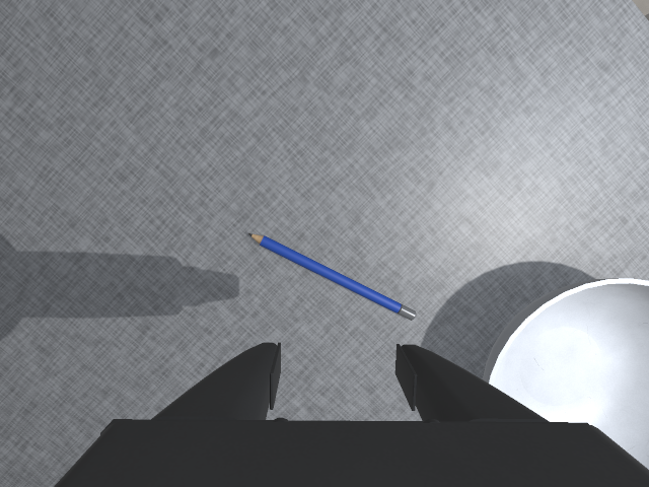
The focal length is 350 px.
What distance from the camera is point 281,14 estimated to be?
228 millimetres

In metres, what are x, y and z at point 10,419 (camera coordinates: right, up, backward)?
(-0.232, -0.130, -0.260)

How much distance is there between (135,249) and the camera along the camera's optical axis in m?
0.246

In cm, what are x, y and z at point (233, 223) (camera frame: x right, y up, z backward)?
(-6.3, 1.4, -24.5)

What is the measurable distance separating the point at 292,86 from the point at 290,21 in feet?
0.132

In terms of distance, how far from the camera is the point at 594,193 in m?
0.248

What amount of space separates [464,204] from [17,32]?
31.5 cm

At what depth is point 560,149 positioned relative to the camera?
0.244 meters

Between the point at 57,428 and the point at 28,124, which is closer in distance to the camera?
the point at 28,124

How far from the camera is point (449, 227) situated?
0.817 feet

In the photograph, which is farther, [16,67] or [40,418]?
[40,418]

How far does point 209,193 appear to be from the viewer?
242 mm

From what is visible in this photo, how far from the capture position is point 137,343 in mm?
255

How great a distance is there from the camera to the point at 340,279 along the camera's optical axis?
0.244 meters

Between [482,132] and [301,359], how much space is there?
20.5cm

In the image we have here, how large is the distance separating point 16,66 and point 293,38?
18.0 centimetres
